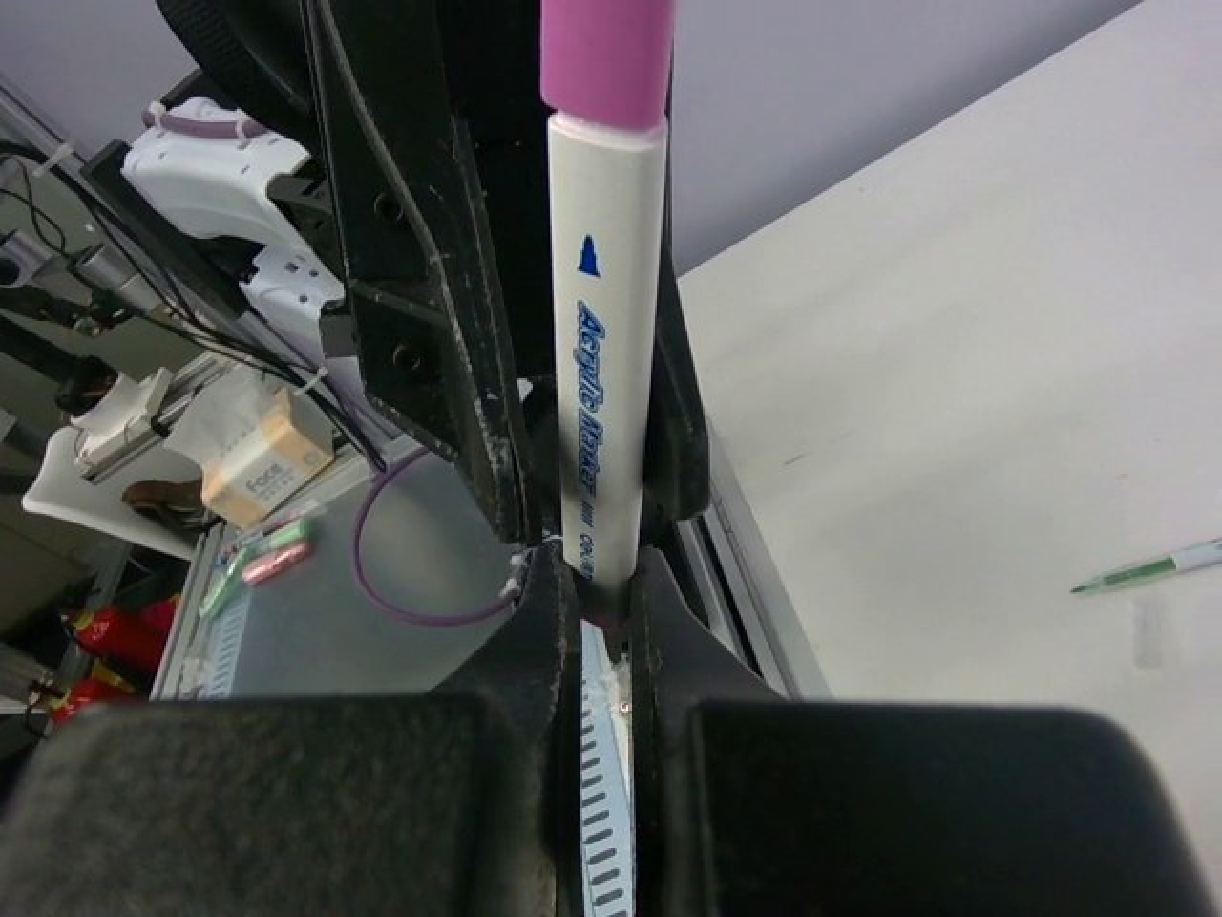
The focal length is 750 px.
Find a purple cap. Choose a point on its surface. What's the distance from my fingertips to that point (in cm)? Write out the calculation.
Where the fingertips would meet: at (610, 564), depth ≈ 14.9 cm
Purple cap: at (604, 46), depth ≈ 7.3 cm
Forward = object depth − fingertip depth = 7.3 − 14.9 = -7.6 cm
Right of the fingertips ≈ 0.0 cm
Down from the fingertips ≈ -6.1 cm
Straight-line distance = √(forward² + right² + down²) = √((-7.6)² + 0.0² + (-6.1)²) = 9.7 cm
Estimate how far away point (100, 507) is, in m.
1.388
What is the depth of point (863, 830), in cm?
3.1
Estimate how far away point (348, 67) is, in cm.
12.3
